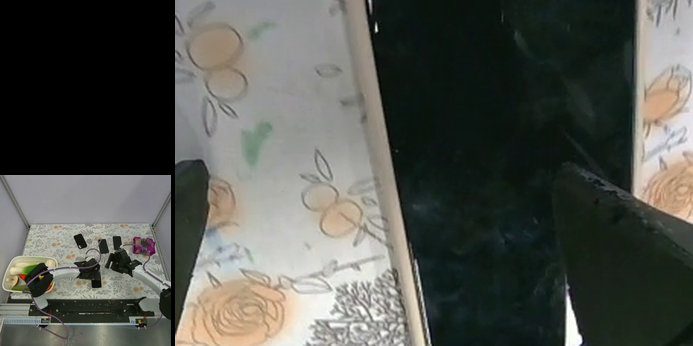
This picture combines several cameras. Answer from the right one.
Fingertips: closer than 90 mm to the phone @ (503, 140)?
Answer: Yes
